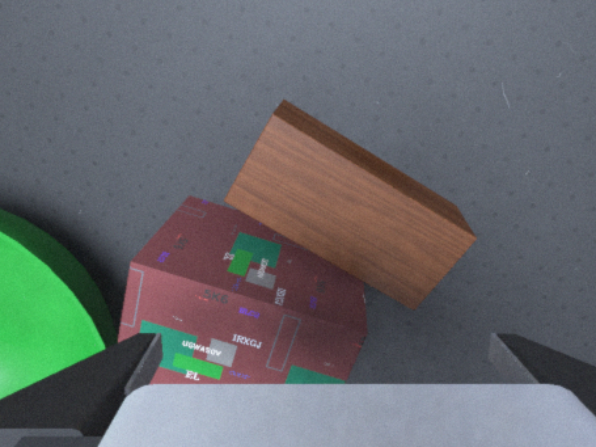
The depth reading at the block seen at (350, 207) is 7.9 in.
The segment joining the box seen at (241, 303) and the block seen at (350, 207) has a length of 2.5 in.
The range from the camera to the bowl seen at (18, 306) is 11.2 in.
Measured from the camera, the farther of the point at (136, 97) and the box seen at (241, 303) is the point at (136, 97).
